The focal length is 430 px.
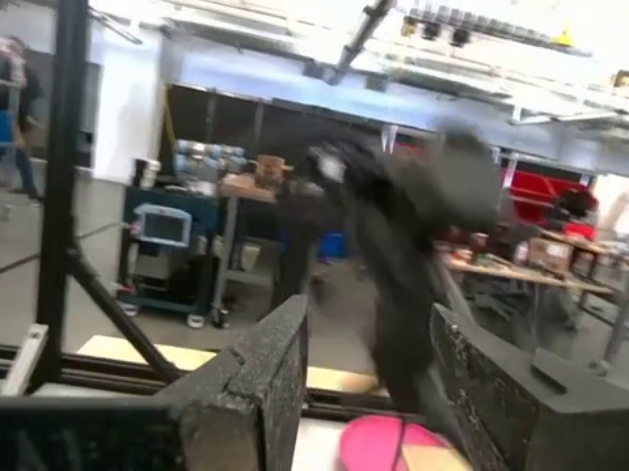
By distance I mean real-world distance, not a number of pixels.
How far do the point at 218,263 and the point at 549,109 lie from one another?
4042 millimetres

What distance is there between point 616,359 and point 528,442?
14.149ft

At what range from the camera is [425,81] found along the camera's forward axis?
4.873 metres

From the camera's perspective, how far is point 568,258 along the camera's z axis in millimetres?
3292

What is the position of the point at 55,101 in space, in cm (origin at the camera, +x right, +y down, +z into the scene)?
(-36.6, -19.0, 60.2)

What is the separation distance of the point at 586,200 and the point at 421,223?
456.3 centimetres

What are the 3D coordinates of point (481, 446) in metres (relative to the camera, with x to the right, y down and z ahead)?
(0.031, 0.039, 0.077)

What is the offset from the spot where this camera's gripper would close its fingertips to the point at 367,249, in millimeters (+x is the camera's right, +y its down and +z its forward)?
(31, -8, 236)

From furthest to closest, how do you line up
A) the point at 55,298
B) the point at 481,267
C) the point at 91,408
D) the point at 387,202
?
the point at 481,267 > the point at 55,298 > the point at 387,202 > the point at 91,408

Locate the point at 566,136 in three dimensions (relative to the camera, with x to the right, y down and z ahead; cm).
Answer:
(290.0, -113.8, 478.3)

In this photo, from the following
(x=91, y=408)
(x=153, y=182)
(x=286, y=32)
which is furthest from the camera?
(x=286, y=32)

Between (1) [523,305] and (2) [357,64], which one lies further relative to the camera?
(2) [357,64]

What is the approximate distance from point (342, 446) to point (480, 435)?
62.8 cm

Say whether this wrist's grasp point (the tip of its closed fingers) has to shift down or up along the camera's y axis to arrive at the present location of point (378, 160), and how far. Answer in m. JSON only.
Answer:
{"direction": "up", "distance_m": 0.081}

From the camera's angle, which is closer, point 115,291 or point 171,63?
point 115,291

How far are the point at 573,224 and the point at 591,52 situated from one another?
5.366 feet

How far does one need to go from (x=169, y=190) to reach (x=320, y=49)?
2902mm

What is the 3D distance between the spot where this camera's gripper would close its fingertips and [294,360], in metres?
0.032

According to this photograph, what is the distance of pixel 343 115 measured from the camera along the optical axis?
4852mm

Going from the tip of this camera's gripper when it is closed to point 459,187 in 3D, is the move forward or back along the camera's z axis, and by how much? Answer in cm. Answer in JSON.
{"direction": "forward", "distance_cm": 16.1}

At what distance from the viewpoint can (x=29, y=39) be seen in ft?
13.193

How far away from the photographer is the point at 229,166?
9.870 feet

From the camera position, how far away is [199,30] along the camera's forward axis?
496.4 cm

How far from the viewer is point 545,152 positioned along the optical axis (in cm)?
483.3

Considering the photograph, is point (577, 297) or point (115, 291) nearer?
point (115, 291)

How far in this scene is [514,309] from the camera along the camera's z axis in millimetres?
3679

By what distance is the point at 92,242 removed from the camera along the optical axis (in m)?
3.857
